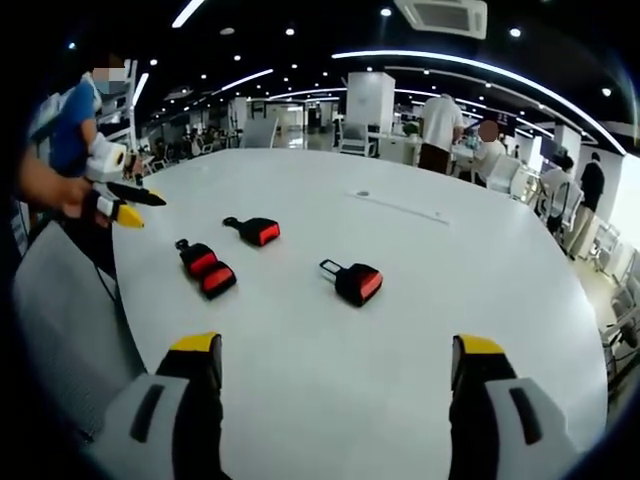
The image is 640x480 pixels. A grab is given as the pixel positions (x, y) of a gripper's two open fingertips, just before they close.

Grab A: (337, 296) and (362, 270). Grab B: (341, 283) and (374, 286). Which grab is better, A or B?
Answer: A

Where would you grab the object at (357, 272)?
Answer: [[328, 280], [388, 289]]

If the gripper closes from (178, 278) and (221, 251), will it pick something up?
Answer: Yes

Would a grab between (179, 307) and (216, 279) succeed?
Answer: No

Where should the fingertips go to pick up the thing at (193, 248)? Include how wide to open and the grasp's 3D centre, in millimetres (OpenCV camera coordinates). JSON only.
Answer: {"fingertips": [[188, 282], [223, 259]], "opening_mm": 70, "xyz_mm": [-187, 40, 282]}

